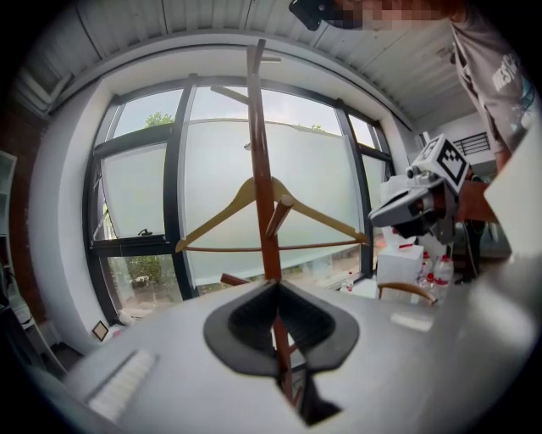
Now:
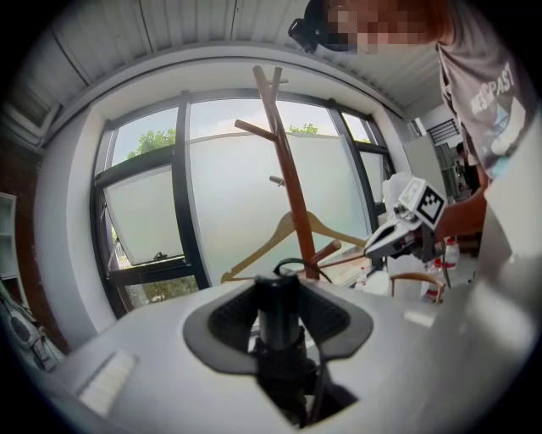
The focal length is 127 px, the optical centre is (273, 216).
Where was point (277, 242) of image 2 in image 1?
[235, 211]
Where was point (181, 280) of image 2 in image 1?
[160, 257]
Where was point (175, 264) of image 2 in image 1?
[155, 239]
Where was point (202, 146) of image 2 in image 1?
[200, 127]
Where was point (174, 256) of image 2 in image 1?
[157, 233]
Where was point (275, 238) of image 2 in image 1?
[233, 206]
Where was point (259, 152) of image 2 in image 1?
hidden
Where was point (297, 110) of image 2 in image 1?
[305, 107]
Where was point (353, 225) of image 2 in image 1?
hidden
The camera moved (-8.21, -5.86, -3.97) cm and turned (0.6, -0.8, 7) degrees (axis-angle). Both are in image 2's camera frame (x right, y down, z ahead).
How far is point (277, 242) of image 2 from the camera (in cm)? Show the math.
Same point in image 1: (235, 211)
Lens distortion: small
Without the rotation = (235, 211) rotated by (-0.6, 0.8, -7) degrees = (237, 217)
Disparity in x = 237 − 277 = -40 px
Pixels from centre = 237 − 273 = -36 px
Depth = (focal length × move right − pixels from centre × move ahead) / disparity = (127 × (-8.21) − (-36) × (-3.97)) / (-40) = (-1042.67 − 142.92) / (-40) = -1185.59 / (-40) = 29.6 cm
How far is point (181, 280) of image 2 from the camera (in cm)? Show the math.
Same point in image 1: (160, 257)
Lens distortion: too large to triangulate
Depth ≈ 74.9 cm
